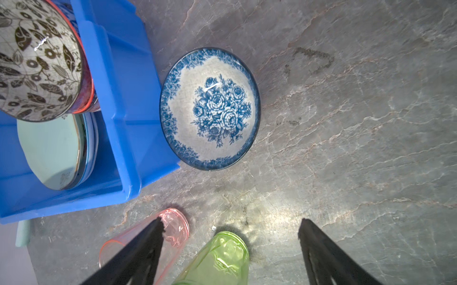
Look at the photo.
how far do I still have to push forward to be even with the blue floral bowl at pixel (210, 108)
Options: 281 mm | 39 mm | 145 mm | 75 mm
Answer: 145 mm
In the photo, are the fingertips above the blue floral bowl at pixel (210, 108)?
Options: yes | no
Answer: no
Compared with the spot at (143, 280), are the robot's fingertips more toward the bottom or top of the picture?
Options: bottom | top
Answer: top
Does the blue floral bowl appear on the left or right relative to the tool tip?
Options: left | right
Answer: left
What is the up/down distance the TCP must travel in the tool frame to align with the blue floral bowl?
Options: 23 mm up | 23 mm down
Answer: 23 mm up
